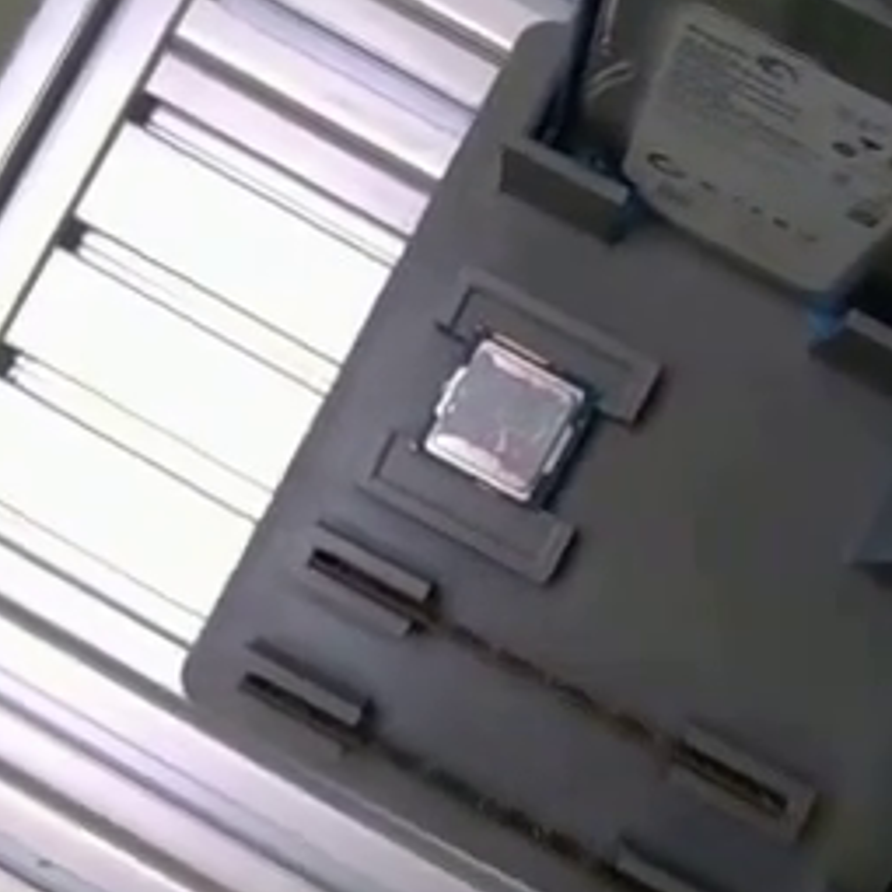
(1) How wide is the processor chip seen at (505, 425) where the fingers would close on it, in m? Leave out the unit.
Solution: 0.036
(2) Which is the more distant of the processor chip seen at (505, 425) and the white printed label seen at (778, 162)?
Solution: processor chip
